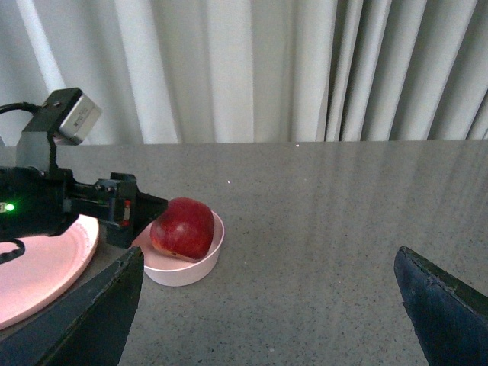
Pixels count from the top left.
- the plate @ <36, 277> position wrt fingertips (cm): 27.4 to the left, 22.3 down, 19.7 forward
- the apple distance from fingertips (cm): 27.5
